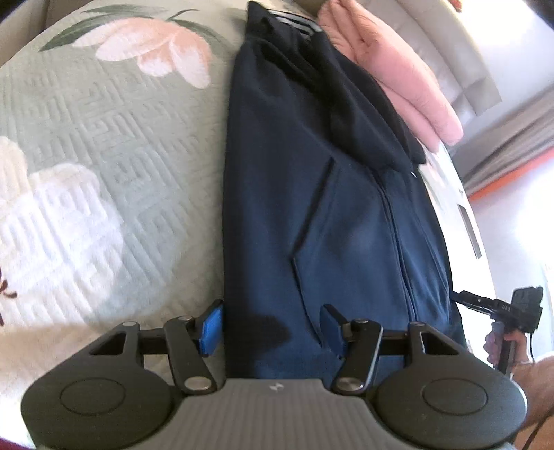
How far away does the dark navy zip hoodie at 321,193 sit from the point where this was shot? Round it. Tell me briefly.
The dark navy zip hoodie at 321,193 lies at roughly 23 cm from the camera.

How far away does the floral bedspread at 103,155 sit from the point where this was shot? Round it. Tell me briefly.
The floral bedspread at 103,155 lies at roughly 13 cm from the camera.

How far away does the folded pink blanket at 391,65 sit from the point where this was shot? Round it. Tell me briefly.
The folded pink blanket at 391,65 lies at roughly 51 cm from the camera.

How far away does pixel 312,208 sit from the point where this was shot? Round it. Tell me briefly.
Pixel 312,208 lies at roughly 21 cm from the camera.

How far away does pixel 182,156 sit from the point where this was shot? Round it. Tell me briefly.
Pixel 182,156 lies at roughly 16 cm from the camera.

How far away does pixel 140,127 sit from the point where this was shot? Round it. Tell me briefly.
Pixel 140,127 lies at roughly 15 cm from the camera.

